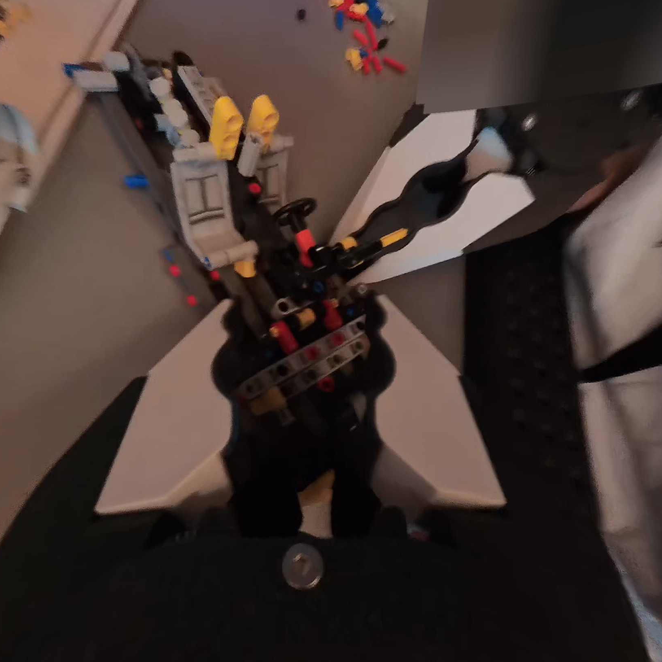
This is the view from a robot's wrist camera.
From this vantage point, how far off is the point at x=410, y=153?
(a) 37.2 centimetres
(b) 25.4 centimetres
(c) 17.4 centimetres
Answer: (c) 17.4 centimetres
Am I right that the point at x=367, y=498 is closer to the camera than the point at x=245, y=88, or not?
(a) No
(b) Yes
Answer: (b) Yes
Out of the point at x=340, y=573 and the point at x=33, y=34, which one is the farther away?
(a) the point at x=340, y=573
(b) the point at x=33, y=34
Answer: (b) the point at x=33, y=34
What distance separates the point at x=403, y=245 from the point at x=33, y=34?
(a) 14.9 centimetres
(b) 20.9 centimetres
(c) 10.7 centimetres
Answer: (b) 20.9 centimetres
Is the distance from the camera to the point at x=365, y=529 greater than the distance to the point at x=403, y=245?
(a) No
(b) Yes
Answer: (a) No
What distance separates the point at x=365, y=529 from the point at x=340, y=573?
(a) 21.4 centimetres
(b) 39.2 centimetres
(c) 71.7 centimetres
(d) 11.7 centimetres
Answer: (d) 11.7 centimetres
